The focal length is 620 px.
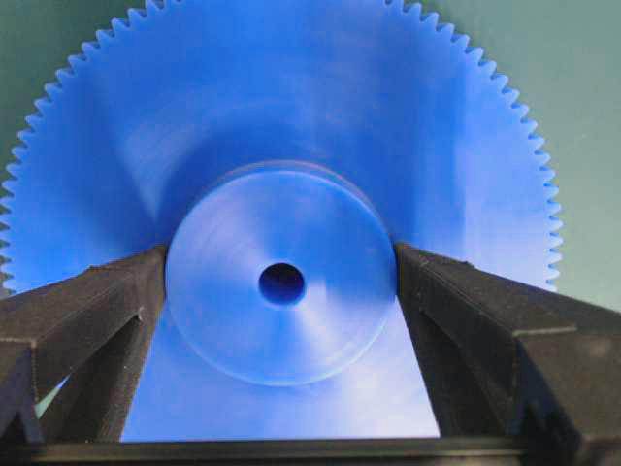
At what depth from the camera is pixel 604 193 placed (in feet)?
0.59

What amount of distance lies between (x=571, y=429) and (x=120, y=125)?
126 millimetres

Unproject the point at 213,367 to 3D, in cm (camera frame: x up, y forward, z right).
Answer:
(-4.0, 17.9, -2.5)

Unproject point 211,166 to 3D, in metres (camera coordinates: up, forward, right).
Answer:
(0.016, 0.162, -0.023)

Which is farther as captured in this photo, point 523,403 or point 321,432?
point 321,432

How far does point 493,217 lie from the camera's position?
16.9 centimetres

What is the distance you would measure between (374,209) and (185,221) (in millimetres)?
49

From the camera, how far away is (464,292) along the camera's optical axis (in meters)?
0.12

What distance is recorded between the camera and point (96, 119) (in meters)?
0.16

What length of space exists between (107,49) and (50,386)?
0.286 ft

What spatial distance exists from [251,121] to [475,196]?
0.06 meters

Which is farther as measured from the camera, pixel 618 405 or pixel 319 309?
pixel 319 309

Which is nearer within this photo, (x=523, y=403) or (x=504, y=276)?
(x=523, y=403)

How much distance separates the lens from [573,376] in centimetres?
8.6

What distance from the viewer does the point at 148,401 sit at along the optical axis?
183 mm

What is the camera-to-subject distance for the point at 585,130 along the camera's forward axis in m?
0.17

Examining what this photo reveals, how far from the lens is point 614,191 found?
0.18m

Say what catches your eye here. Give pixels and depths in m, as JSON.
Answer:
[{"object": "large gear", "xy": [292, 127], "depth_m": 0.159}, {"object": "raised hub", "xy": [282, 331], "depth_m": 0.165}]
